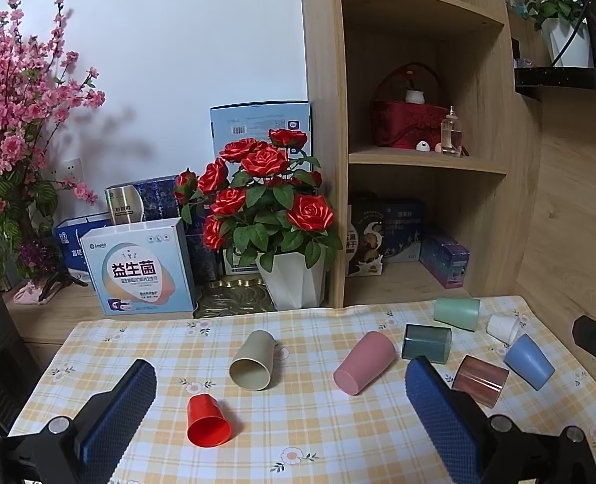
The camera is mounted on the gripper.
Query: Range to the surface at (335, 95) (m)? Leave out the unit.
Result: 0.545
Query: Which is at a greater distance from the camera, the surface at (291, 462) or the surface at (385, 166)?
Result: surface at (385, 166)
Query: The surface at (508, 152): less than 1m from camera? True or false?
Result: True
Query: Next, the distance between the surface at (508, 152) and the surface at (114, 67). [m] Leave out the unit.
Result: 1.149
